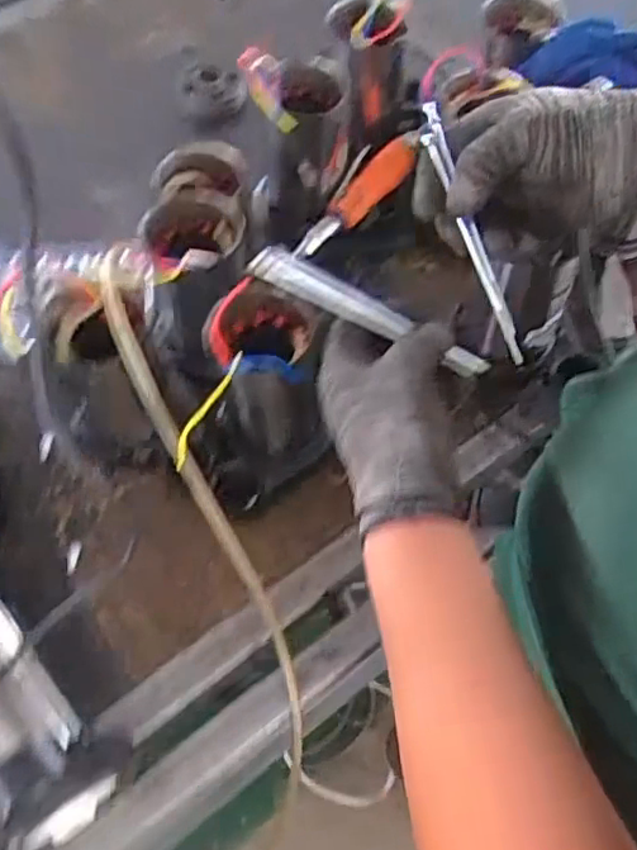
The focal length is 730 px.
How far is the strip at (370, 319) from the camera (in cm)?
46.3
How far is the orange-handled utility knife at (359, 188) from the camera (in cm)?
84.9
